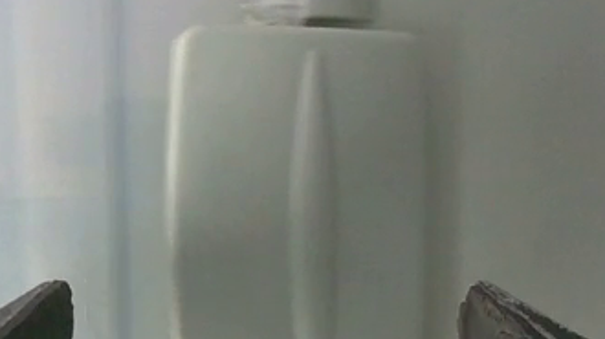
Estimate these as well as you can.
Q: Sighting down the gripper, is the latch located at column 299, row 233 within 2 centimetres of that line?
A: yes
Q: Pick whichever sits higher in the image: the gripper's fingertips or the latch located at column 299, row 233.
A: the latch located at column 299, row 233
